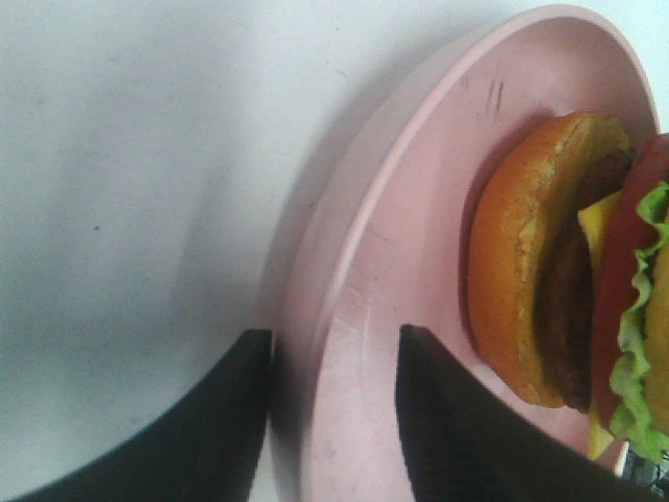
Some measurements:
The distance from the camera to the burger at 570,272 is 0.150 m.
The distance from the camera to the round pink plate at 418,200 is 0.157 m.
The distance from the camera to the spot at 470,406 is 0.083 m.
